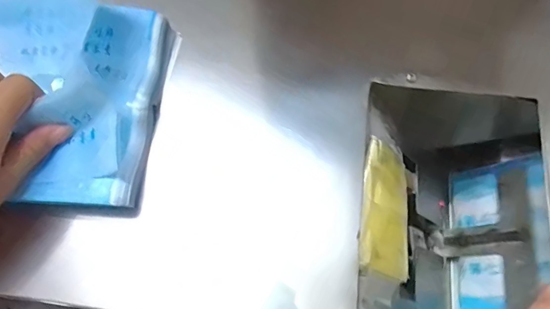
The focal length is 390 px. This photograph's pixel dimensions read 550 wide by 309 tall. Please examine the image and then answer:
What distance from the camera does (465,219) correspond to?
15.75 inches

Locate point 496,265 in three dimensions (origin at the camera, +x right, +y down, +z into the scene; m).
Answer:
(0.201, 0.101, 0.359)

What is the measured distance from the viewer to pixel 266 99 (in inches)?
23.37

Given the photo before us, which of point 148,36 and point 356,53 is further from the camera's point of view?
point 356,53

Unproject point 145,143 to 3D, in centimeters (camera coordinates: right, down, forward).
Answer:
(-9.4, -0.8, 28.6)

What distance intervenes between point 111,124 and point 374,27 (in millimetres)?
371

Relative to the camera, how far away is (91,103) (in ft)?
0.88

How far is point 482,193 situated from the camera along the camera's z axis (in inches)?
15.44

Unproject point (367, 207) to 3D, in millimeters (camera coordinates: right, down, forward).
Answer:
(68, 39, 289)

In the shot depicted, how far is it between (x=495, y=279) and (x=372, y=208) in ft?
0.53

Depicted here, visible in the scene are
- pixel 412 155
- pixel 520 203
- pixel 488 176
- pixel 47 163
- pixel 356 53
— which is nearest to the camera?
pixel 47 163

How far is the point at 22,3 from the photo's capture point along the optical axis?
0.940 feet

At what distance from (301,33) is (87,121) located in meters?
0.32

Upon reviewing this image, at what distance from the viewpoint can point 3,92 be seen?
0.832 ft

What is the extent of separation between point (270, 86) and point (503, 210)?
0.34 metres

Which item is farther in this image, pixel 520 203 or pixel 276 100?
pixel 276 100

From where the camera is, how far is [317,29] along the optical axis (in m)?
0.51

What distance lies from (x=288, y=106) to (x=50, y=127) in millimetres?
370

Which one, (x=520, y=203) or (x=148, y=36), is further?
(x=520, y=203)

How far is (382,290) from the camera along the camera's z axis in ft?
0.98

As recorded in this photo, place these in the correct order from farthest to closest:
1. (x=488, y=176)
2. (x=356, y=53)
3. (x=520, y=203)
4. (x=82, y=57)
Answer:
1. (x=356, y=53)
2. (x=488, y=176)
3. (x=520, y=203)
4. (x=82, y=57)

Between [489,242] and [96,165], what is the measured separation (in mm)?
346

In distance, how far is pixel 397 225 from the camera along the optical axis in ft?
1.01
